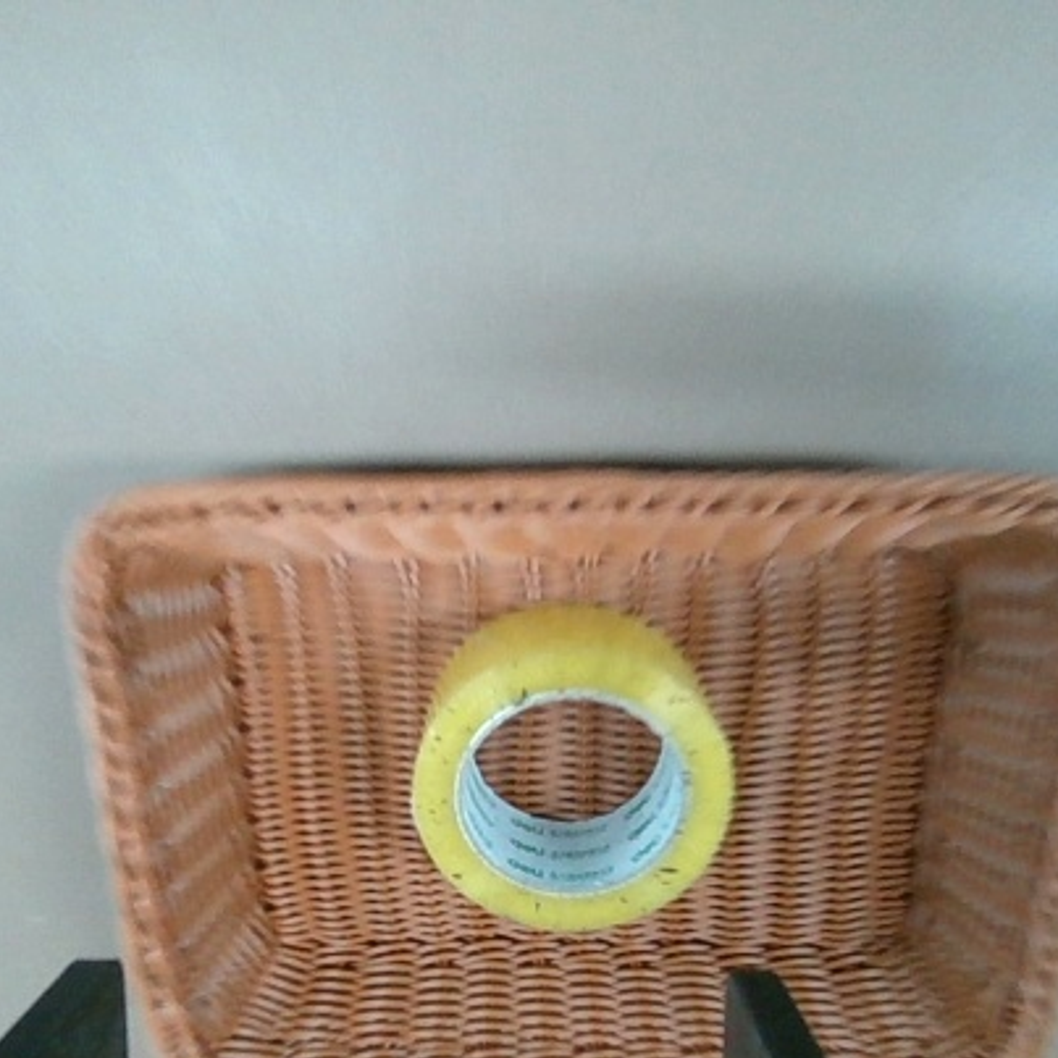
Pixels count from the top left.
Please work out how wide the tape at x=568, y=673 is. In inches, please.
about 4.4in
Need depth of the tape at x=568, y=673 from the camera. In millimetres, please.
about 343mm
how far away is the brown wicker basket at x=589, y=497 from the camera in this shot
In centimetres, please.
about 31.1cm
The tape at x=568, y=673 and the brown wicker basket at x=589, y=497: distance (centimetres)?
about 6.4cm
